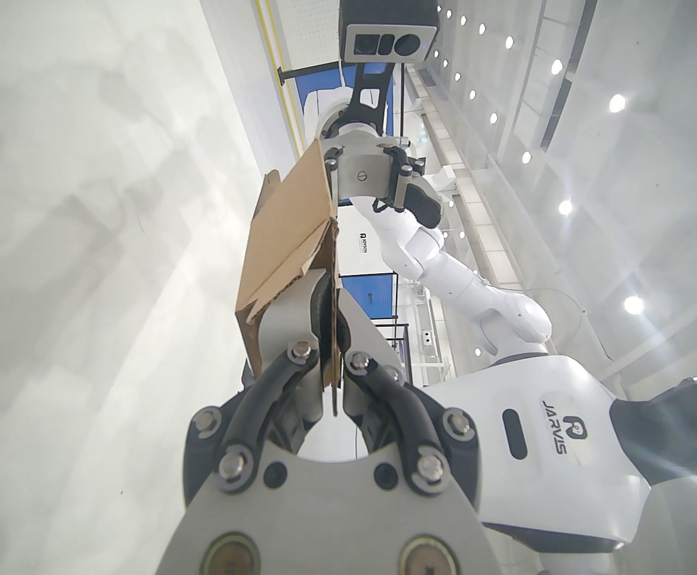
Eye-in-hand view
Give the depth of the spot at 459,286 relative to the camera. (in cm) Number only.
55
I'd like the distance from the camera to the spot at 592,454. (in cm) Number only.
32
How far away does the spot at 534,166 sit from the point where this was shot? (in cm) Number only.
428
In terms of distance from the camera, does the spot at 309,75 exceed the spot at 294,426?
Yes.
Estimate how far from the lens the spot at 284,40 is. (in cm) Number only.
224
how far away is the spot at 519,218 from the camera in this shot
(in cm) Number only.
470
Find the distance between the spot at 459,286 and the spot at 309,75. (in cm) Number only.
288
